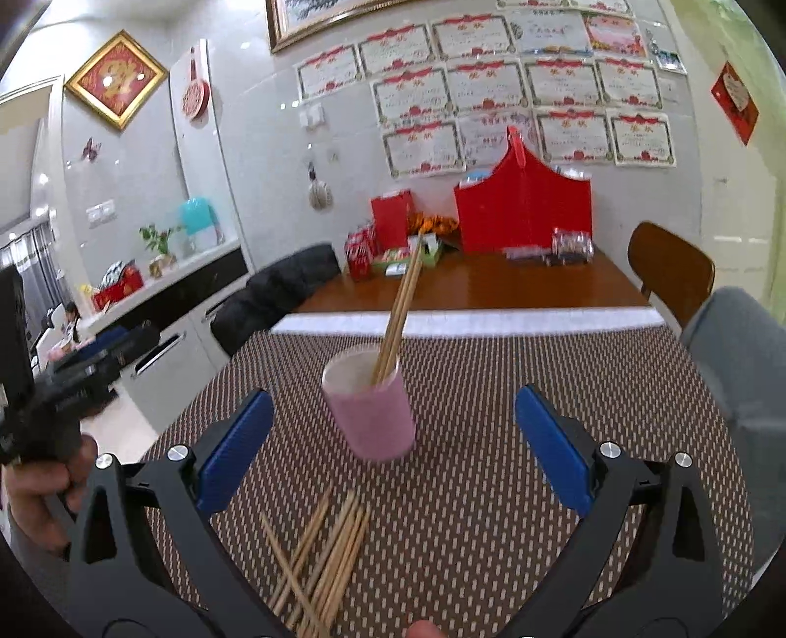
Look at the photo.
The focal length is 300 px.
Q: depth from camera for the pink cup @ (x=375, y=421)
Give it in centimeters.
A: approximately 27.8 cm
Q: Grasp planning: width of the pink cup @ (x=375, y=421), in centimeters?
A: approximately 7.7 cm
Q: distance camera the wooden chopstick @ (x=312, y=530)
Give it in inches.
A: approximately 9.1 in
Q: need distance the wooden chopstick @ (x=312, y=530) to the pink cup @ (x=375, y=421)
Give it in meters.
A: approximately 0.137 m
